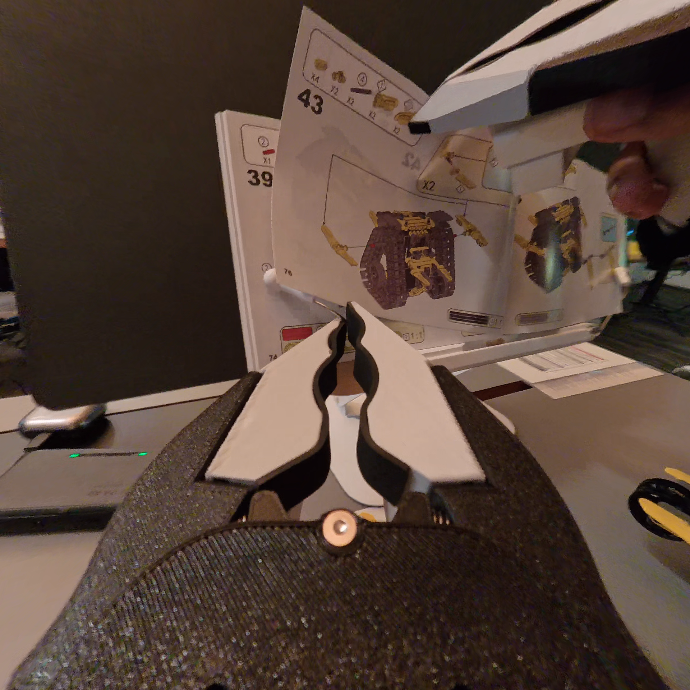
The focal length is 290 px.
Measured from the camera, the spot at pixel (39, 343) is 123 millimeters away.
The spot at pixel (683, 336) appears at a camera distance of 2757 millimeters.
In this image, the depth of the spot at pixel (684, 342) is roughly 2624 millimeters.
